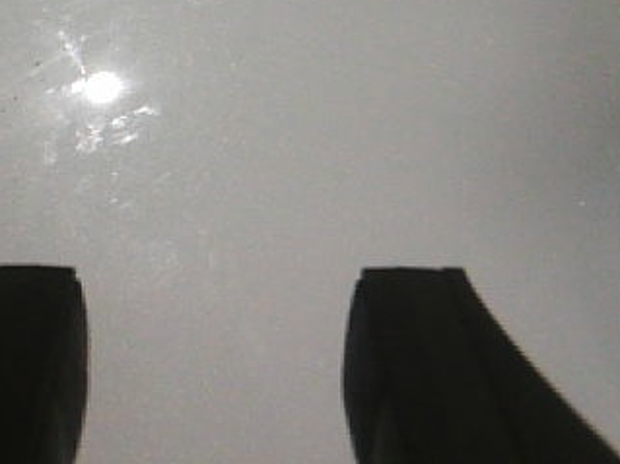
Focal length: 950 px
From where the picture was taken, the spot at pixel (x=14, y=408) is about 9.0 cm away.
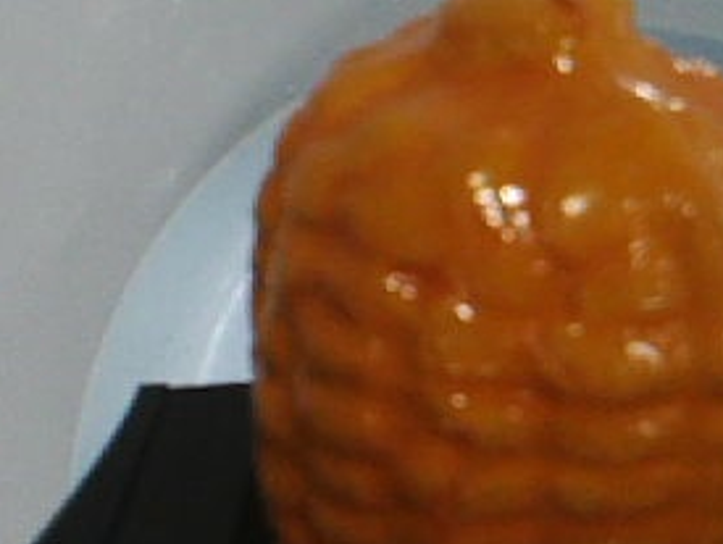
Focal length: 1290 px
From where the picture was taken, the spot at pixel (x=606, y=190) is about 8.5 cm away.
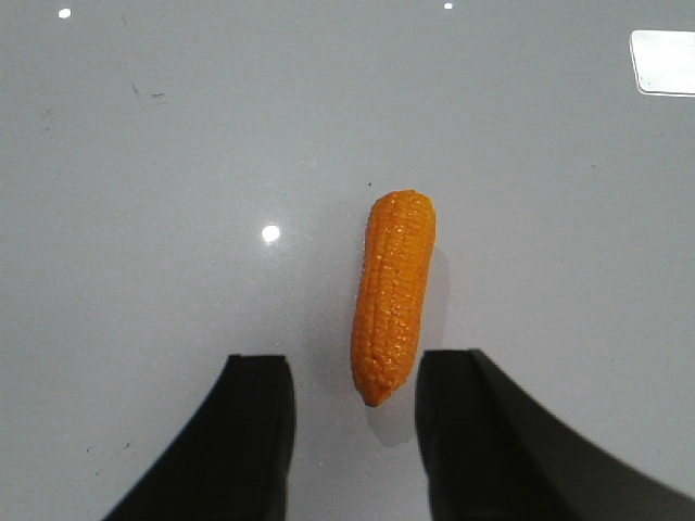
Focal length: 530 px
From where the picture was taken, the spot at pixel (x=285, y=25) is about 48.7 cm away.
